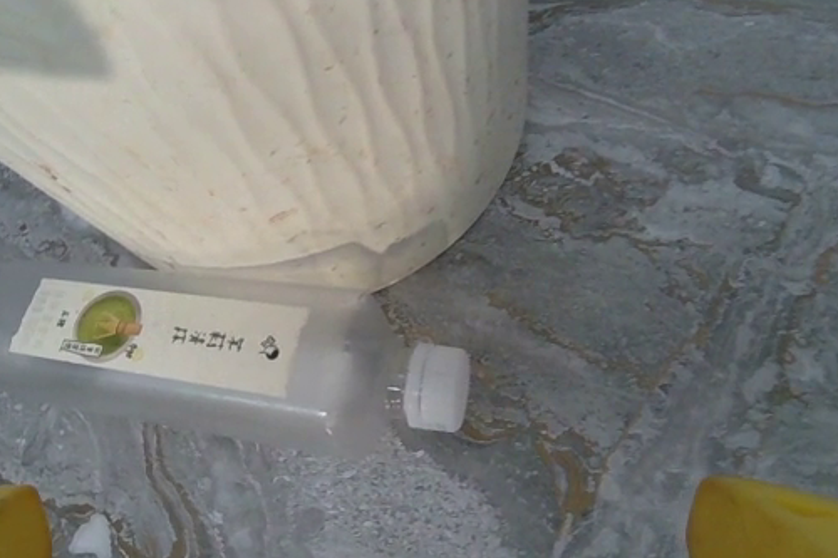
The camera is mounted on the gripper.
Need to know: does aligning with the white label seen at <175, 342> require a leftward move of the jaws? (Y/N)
Y

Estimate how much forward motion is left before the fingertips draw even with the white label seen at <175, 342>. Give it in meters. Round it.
0.14 m

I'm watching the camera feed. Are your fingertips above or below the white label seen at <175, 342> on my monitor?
below

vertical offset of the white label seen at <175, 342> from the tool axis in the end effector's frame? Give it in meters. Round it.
down 0.06 m

